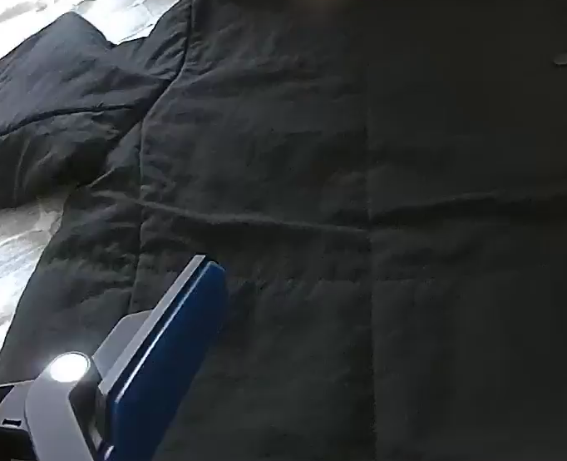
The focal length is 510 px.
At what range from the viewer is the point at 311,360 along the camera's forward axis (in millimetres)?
207

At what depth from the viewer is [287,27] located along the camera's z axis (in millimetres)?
355

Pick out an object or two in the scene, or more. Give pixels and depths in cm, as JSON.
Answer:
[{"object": "large black quilted coat", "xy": [472, 141], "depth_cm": 25.7}]

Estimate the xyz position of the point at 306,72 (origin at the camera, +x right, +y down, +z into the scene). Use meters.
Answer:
(0.013, -0.099, 0.317)

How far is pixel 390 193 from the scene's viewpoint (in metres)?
0.25

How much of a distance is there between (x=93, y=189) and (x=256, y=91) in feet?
0.38

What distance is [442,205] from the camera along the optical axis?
238 millimetres

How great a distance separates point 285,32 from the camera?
0.35 metres

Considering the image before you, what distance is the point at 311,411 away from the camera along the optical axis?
19.4 centimetres

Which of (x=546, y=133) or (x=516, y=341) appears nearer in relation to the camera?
(x=516, y=341)

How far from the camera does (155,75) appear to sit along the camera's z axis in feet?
1.10

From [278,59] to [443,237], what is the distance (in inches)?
6.82

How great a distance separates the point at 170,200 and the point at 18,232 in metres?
0.12

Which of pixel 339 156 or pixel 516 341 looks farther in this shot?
pixel 339 156

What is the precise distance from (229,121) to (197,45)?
10.2 centimetres

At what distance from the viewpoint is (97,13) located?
0.52 meters

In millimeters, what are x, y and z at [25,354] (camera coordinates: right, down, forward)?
(-131, 66, 228)

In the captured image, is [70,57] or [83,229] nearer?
[83,229]
